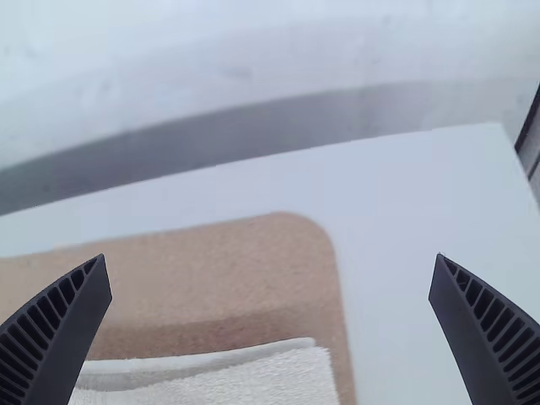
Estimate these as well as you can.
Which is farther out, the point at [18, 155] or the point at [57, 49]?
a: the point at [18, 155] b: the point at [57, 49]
a

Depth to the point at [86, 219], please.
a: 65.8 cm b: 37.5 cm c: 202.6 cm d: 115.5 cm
b

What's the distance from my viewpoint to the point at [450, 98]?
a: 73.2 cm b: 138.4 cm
a

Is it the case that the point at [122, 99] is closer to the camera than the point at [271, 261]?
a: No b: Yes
a

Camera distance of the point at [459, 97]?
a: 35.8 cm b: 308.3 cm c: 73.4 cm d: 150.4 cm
c

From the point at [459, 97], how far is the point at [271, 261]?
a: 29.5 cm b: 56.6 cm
b

